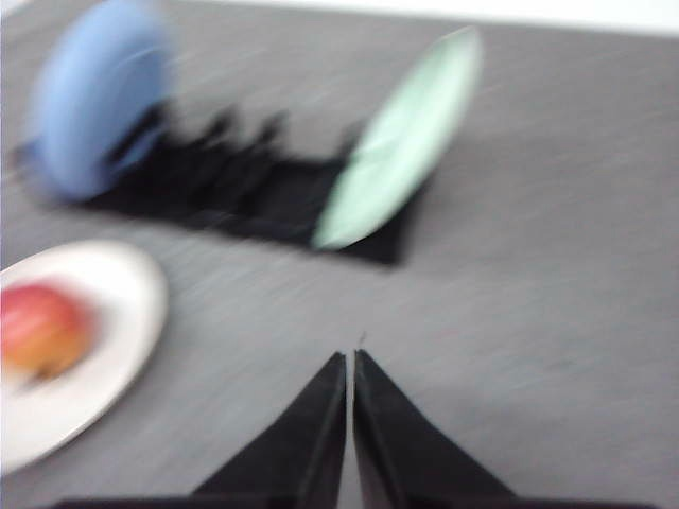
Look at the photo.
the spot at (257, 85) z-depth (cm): 67
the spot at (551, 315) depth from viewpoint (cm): 41
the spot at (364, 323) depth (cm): 42
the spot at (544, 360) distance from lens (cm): 38
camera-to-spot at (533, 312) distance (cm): 41
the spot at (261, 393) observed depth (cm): 39
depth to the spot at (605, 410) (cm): 36
